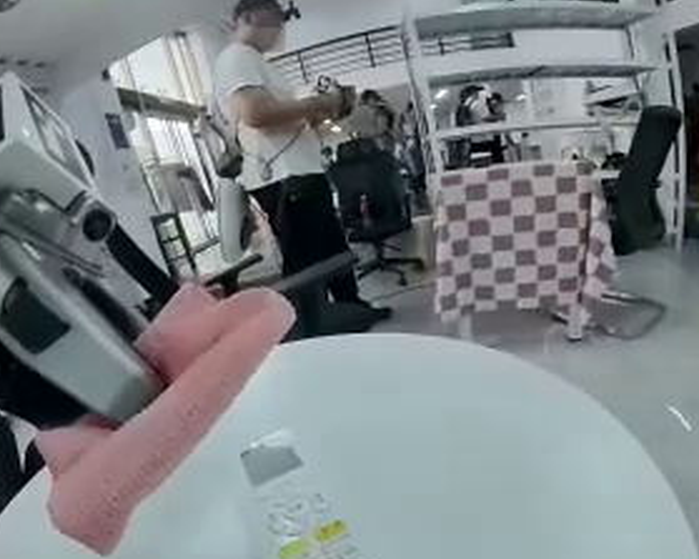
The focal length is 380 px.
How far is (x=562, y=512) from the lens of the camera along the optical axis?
16.0cm

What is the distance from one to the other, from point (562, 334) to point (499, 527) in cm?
178.1

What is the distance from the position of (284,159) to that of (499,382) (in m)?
1.424

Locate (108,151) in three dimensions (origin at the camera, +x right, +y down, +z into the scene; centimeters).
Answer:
(-248.2, -150.4, 371.6)

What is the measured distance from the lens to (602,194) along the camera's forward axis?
141.8cm

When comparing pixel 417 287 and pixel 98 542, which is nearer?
pixel 98 542

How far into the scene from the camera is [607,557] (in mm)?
128

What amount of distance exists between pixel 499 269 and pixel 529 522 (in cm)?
152.8

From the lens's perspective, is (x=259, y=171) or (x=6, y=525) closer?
(x=6, y=525)

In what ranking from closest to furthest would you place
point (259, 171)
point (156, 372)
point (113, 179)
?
point (156, 372), point (259, 171), point (113, 179)

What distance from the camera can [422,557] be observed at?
0.488 feet

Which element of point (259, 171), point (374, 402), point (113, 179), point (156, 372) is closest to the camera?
point (156, 372)

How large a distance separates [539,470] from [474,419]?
0.063 metres

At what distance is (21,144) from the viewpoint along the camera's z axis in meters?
0.139

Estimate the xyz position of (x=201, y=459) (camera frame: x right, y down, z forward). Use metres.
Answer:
(-0.118, 0.137, 0.259)

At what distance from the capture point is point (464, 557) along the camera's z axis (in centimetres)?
14.5

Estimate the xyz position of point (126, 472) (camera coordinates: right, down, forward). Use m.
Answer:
(-0.076, 0.061, 0.102)

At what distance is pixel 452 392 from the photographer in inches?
11.25

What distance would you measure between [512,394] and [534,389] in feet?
0.062

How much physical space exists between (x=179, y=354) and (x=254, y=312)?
0.122 feet

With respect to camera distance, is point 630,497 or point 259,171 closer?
point 630,497

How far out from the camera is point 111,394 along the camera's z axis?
0.426 feet

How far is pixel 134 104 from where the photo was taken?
15.015ft
